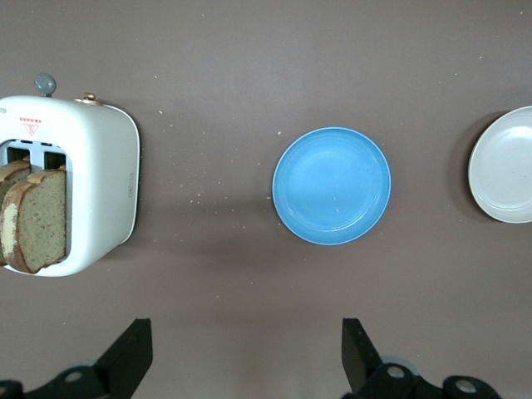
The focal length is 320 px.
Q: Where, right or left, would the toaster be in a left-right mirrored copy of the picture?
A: right
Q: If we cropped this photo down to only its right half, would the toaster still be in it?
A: no
